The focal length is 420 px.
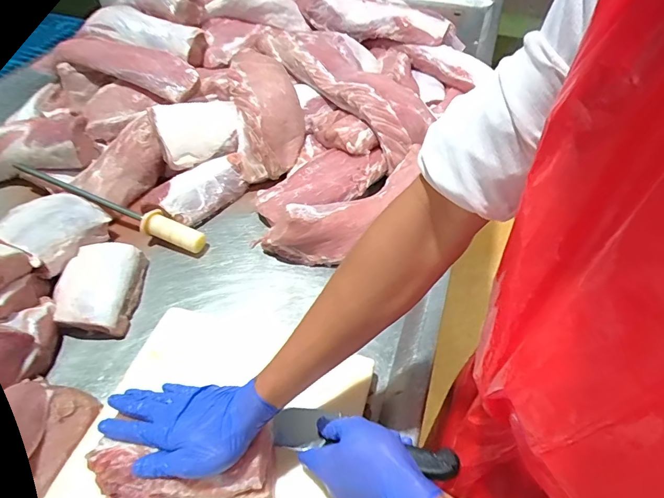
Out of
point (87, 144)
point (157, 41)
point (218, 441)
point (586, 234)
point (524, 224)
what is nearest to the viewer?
point (586, 234)

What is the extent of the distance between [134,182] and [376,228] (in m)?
0.598

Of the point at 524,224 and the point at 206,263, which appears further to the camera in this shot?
the point at 206,263

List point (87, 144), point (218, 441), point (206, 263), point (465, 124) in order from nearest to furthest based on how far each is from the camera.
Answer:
point (465, 124) → point (218, 441) → point (206, 263) → point (87, 144)

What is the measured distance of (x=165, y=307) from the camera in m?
0.632

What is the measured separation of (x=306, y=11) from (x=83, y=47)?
50.0 centimetres

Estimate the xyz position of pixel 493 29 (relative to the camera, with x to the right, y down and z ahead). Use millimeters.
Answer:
(482, -655, 1239)

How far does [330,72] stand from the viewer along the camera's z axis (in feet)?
2.684

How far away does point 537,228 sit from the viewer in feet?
0.797

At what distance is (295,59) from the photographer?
82.7 cm

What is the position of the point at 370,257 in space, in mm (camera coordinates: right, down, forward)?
(33, 7, 355)

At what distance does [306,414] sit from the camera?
47.8 cm

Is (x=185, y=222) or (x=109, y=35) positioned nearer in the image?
(x=185, y=222)

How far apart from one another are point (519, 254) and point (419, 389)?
1.021ft

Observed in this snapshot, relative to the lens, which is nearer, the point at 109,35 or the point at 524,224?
the point at 524,224

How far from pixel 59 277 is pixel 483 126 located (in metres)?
0.646

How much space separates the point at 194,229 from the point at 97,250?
0.148 m

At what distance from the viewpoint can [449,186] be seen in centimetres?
30.0

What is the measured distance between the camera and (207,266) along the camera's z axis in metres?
0.688

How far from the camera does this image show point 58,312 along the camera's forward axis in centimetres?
57.6

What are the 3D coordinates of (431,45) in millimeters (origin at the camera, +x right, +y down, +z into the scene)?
(228, -468, 957)

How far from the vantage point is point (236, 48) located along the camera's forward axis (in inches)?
36.61

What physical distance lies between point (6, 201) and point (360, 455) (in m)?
0.835
